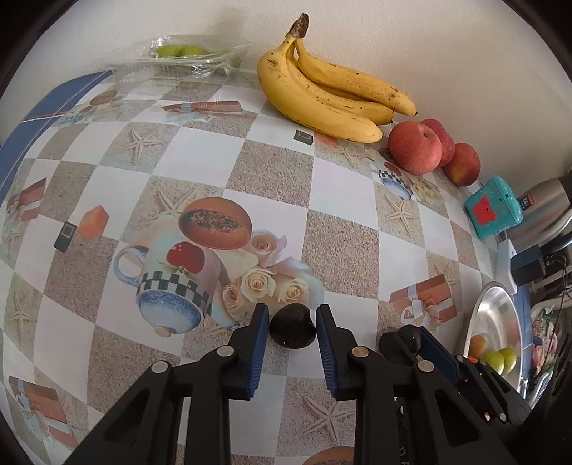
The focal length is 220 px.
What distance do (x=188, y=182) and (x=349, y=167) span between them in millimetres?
152

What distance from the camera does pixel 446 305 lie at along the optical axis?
18.1cm

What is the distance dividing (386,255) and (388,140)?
0.542 ft

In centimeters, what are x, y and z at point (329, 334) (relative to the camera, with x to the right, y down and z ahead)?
(1.8, 3.8, 9.5)

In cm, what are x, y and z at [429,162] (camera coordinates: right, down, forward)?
(17.0, -10.9, 21.2)

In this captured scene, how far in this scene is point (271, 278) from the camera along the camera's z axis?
5.68 inches

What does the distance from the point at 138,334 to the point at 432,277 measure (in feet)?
0.824

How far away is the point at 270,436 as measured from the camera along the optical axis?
10.3 centimetres

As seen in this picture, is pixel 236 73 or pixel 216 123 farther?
pixel 236 73

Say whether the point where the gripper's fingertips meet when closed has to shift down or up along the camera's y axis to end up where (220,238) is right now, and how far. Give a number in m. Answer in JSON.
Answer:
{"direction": "up", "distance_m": 0.044}

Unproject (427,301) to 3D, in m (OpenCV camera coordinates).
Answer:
(0.129, 0.046, 0.174)

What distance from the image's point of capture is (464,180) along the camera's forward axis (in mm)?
273

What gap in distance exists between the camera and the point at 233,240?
146 millimetres

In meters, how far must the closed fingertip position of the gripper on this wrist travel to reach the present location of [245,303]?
0.028

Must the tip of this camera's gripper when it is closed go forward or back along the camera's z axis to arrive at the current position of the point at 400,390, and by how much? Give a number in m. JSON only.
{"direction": "back", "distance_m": 0.067}

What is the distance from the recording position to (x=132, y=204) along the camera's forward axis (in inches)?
5.25

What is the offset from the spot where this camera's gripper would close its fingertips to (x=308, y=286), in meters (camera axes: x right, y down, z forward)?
(0.013, -0.011, 0.018)

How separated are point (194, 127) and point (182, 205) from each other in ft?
0.306

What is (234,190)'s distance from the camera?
16.0cm

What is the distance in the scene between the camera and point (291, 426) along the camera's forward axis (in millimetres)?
109

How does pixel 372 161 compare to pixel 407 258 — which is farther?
pixel 372 161

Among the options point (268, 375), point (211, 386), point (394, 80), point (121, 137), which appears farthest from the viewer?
point (394, 80)

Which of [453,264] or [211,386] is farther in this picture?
[453,264]

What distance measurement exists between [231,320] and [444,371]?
0.154 metres

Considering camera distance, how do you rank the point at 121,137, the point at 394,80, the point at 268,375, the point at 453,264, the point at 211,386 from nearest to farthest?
the point at 211,386, the point at 268,375, the point at 121,137, the point at 453,264, the point at 394,80

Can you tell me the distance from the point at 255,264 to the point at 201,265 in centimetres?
3.6

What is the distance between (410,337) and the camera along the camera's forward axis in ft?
0.438
